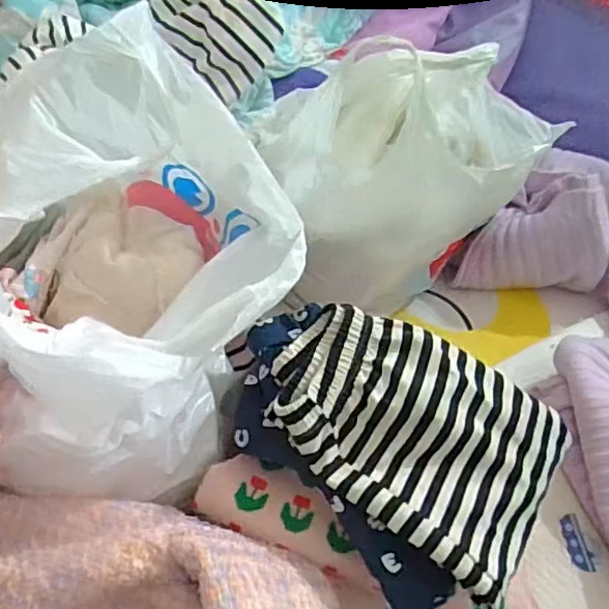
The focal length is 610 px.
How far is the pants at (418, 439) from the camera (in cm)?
48.3
